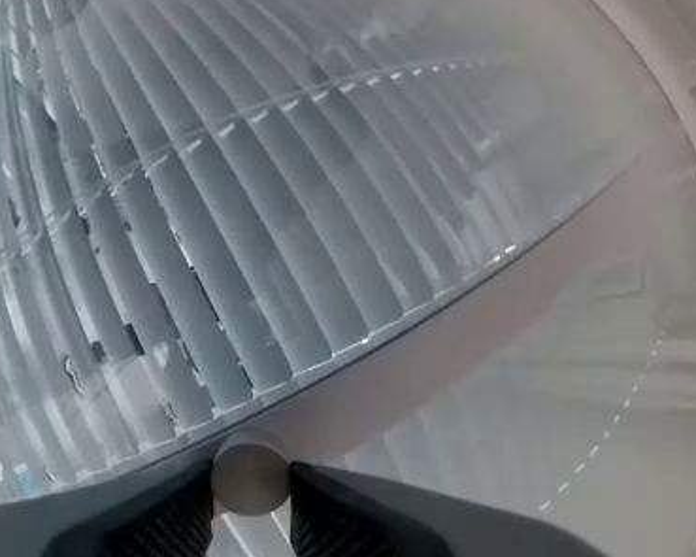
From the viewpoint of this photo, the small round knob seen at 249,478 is 89 mm away.
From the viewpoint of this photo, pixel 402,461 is 144 mm away.
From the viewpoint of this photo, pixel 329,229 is 159 mm away.
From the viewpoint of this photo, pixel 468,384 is 167 mm away.
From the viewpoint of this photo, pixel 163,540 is 46 mm away.
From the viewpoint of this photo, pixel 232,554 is 102 mm away.
